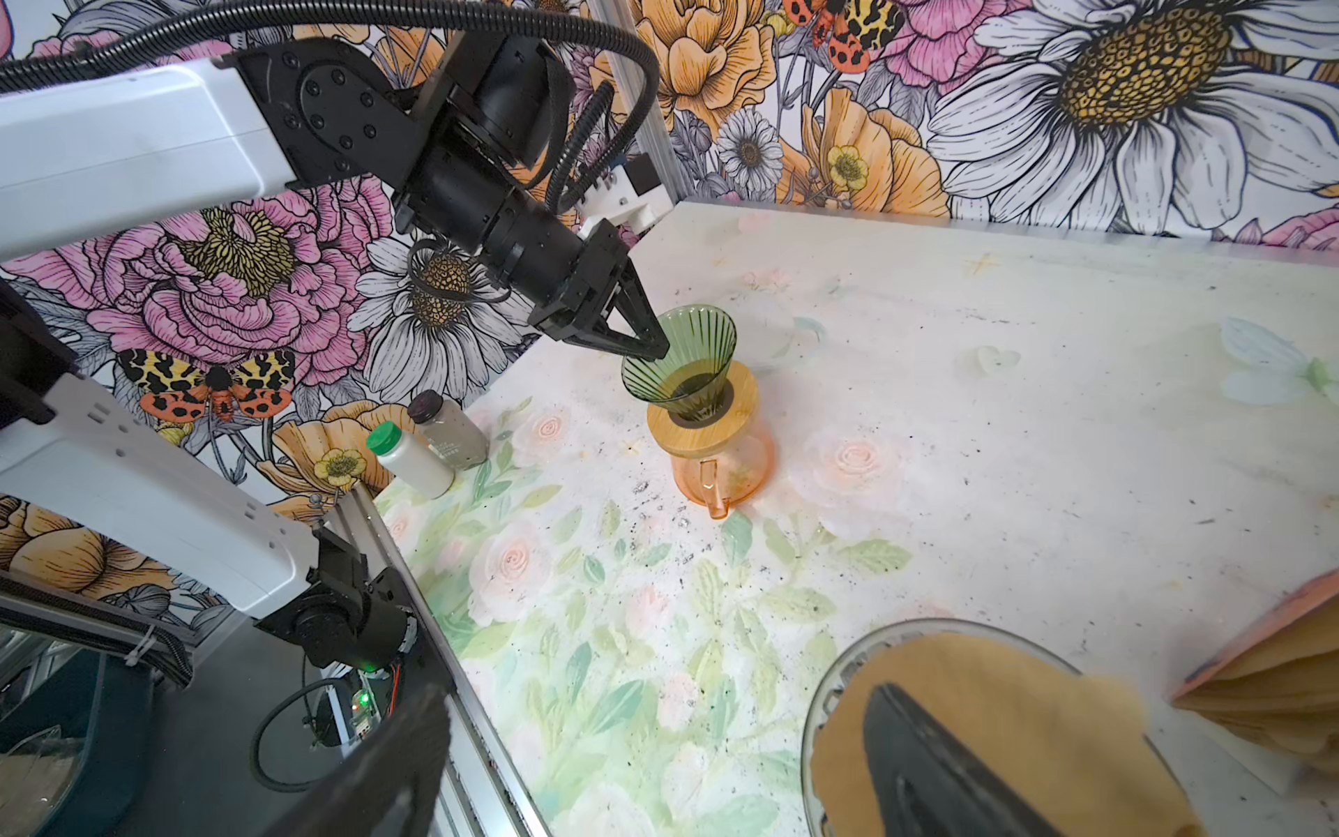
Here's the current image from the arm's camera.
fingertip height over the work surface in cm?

29.0 centimeters

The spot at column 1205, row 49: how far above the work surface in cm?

13.6 centimeters

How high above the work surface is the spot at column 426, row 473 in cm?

4.0 centimeters

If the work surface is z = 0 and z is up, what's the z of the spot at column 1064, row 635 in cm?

0.0 centimeters

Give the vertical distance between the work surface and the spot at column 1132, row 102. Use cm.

10.3 centimeters

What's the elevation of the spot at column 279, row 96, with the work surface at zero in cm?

38.5 centimeters

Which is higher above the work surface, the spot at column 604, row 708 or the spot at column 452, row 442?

the spot at column 452, row 442

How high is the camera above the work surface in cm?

38.7 centimeters

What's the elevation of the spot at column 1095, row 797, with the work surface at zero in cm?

17.3 centimeters

